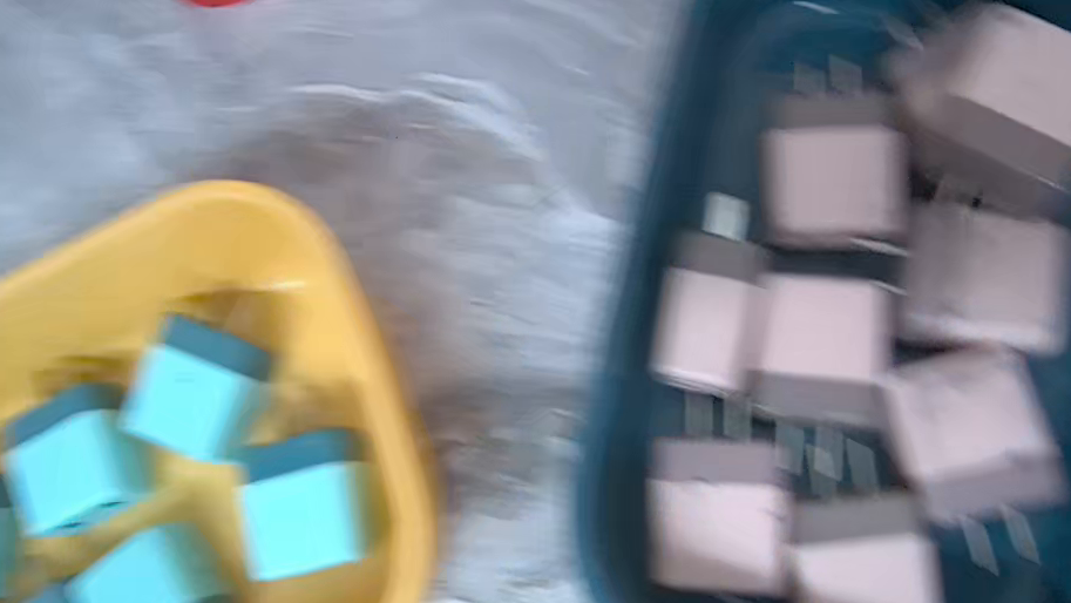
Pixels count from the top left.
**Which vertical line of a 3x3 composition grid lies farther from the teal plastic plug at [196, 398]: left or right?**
right

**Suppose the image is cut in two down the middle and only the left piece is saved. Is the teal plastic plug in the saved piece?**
yes

